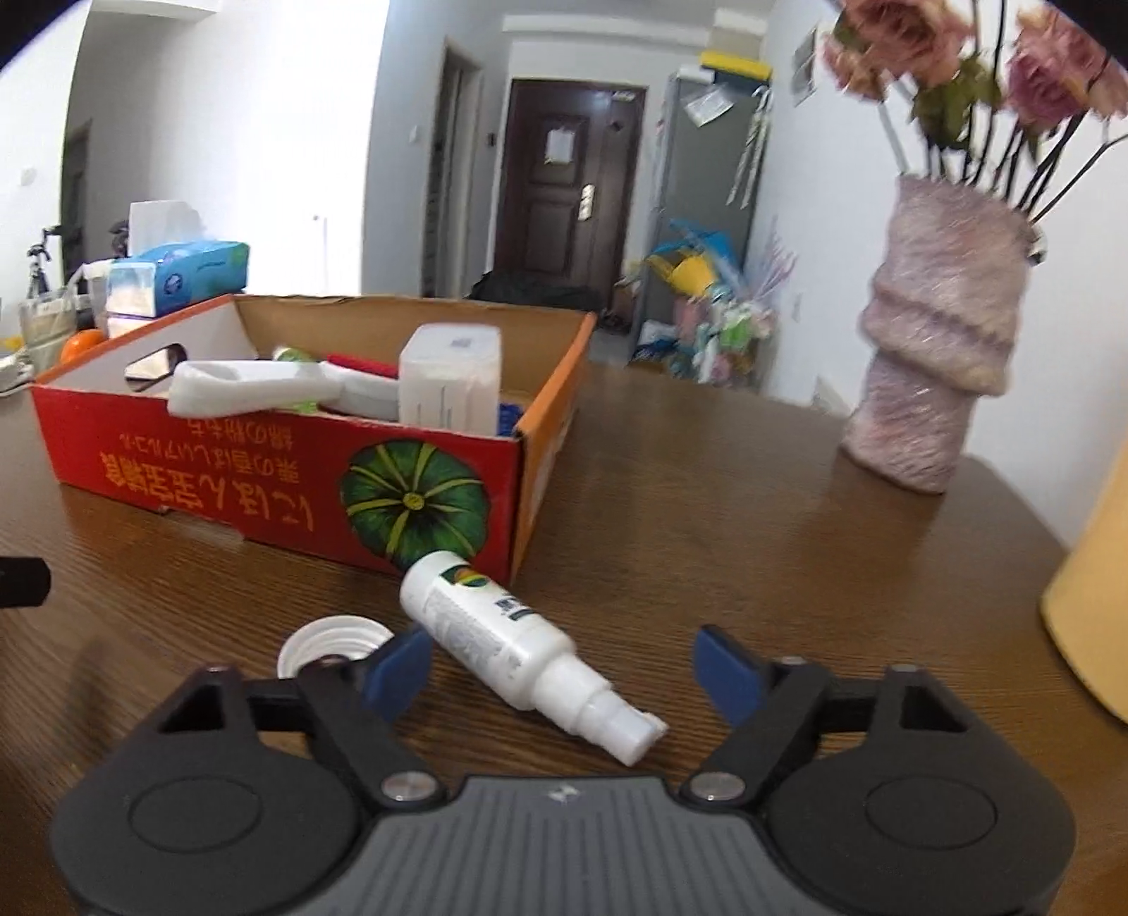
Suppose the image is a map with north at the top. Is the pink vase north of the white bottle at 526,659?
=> yes
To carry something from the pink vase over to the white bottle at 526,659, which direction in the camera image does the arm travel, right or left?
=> left
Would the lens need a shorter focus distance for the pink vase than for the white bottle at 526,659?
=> no
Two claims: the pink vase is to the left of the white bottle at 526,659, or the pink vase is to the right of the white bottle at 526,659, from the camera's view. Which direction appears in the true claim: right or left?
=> right
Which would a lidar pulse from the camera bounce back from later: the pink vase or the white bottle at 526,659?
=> the pink vase
